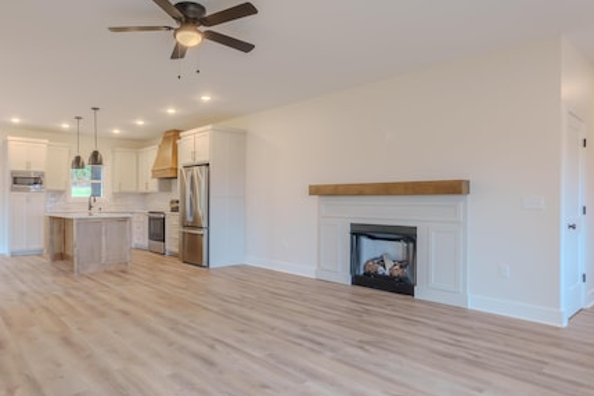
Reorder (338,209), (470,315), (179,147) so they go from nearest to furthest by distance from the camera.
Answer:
1. (470,315)
2. (338,209)
3. (179,147)

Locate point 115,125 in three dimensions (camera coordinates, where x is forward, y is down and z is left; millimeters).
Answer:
(7903, -1536, 3851)

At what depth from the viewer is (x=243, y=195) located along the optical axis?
23.8 ft

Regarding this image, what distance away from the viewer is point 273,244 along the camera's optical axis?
22.3 ft

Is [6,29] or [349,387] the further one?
[6,29]

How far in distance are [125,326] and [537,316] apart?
3965 millimetres

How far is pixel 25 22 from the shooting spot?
321 cm

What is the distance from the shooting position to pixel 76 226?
19.0 ft

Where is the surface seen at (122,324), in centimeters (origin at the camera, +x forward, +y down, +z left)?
(351, 119, 165)

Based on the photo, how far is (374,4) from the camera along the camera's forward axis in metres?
3.31

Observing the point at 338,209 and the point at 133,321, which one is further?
the point at 338,209

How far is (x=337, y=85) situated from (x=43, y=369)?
185 inches

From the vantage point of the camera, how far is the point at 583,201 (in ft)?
16.1

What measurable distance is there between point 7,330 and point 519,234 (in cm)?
501

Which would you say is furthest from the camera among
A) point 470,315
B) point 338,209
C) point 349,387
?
point 338,209

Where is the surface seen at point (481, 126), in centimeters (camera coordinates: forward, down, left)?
(460, -77, -195)

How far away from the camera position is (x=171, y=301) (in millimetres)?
4422

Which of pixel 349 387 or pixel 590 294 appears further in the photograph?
pixel 590 294

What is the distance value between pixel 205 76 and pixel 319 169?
220cm

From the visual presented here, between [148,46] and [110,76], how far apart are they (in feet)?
4.15

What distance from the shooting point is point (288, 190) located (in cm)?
655

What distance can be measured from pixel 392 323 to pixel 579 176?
2.72m

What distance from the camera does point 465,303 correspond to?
4609mm
